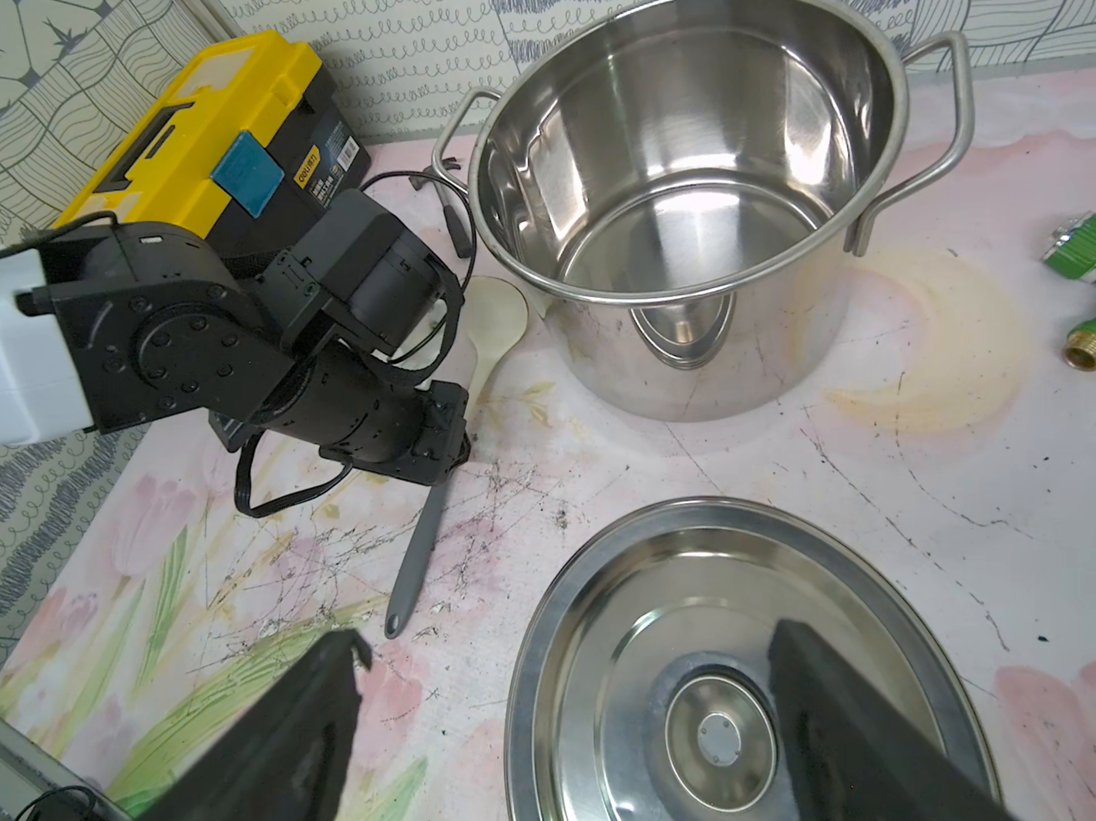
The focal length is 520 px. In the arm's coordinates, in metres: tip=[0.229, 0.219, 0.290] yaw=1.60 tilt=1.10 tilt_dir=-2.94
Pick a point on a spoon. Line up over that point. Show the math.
Spoon: pixel (421, 545)
Going straight down, the gripper lands at: (698, 716)
Offset right in the picture ≈ -0.204 m
Offset up in the picture ≈ 0.107 m
Picture right, in the arm's axes = (cos(yaw), sin(yaw)) = (cos(1.60), sin(1.60)) = (-0.029, 1.000)
Picture up, in the arm's axes = (-sin(yaw), cos(yaw)) = (-1.000, -0.029)
Move = offset right * picture right + offset up * picture up = -0.204 * (-0.029, 1.000) + 0.107 * (-1.000, -0.029) = (-0.101, -0.207) m
Target = tip + move = (0.229, 0.219) + (-0.101, -0.207) = (0.128, 0.012) m
Distance to move = sqrt((-0.101)^2 + (-0.207)^2) = 0.230 m
Lined up already (within 0.02 m)? 0.230 >= 0.02, so no
